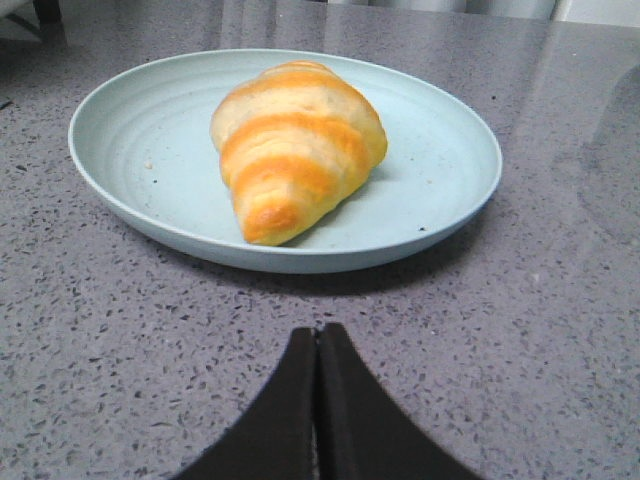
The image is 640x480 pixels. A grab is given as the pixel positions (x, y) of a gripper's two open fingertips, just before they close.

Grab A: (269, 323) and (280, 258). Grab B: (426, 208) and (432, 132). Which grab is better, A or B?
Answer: A

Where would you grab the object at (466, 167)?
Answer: [[353, 158], [506, 173]]

